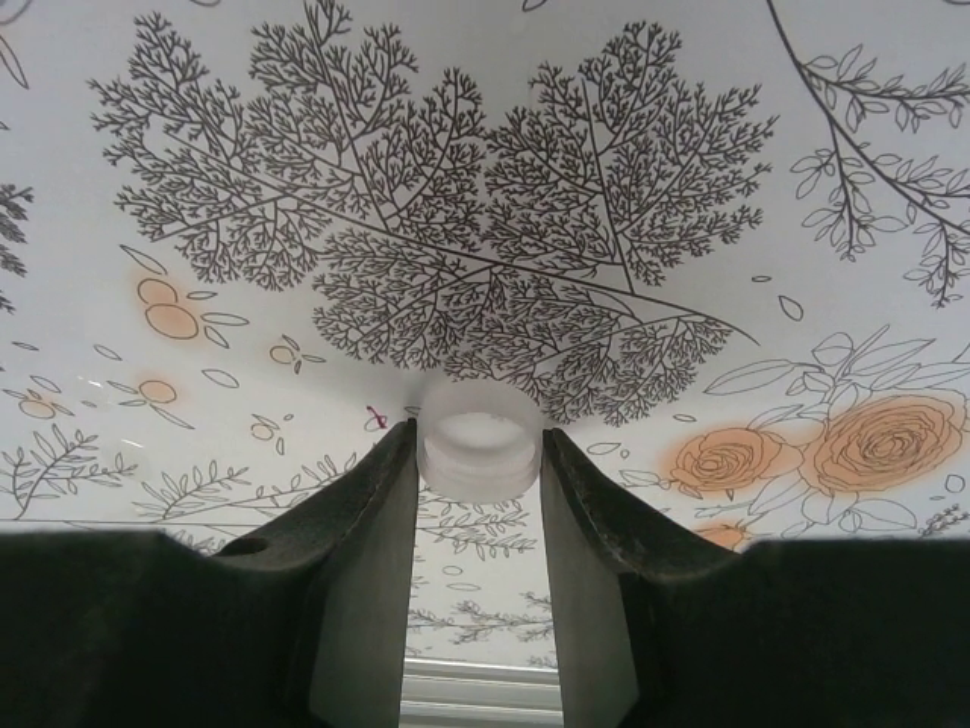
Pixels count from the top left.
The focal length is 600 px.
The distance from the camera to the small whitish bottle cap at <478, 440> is 5.8 inches.
